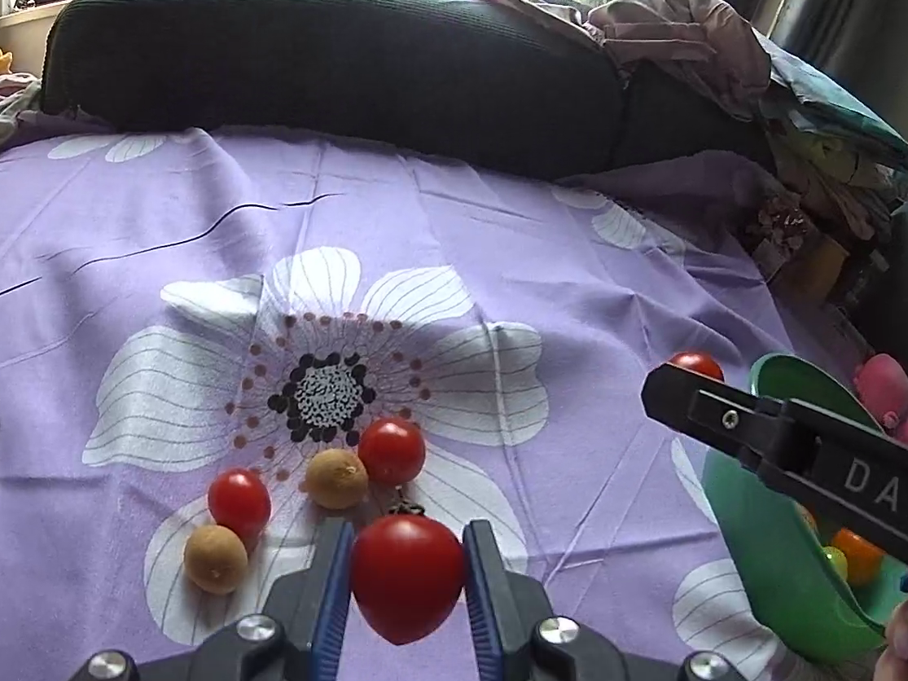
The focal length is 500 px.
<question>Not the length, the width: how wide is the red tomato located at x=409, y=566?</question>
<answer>2.7 cm</answer>
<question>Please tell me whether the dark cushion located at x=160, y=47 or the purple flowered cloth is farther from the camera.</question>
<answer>The dark cushion</answer>
